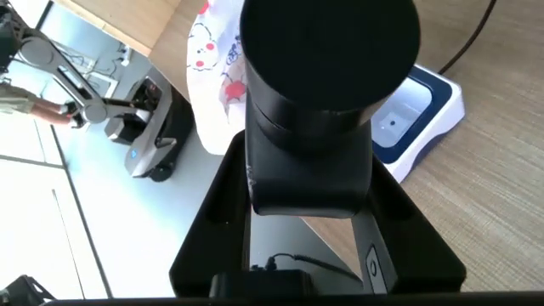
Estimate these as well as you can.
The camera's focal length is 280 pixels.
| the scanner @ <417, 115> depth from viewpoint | 28 cm |
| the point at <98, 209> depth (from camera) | 203 cm |
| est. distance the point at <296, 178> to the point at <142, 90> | 169 cm |
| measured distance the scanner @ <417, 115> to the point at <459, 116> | 5 cm |
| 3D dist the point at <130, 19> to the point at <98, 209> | 183 cm |
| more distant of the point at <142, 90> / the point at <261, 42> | The point at <142, 90> |
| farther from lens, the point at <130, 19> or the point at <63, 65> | The point at <63, 65> |
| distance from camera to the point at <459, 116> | 28 cm |
